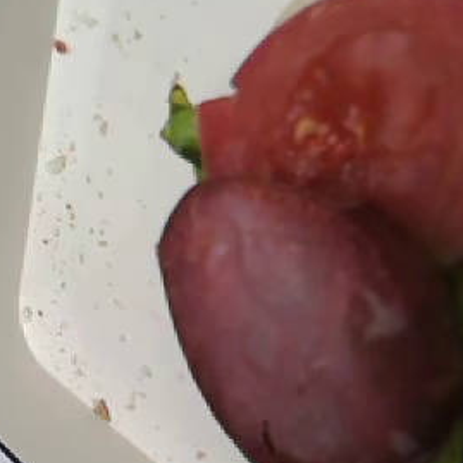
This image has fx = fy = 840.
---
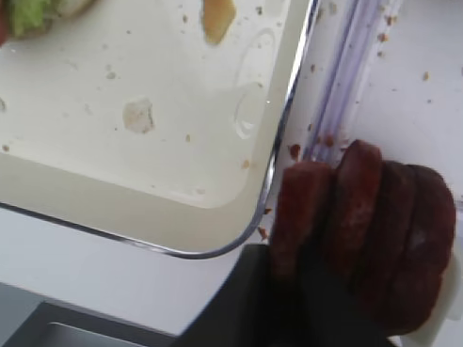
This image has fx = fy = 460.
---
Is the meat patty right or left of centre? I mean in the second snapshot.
right
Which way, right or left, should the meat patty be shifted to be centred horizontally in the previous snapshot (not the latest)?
left
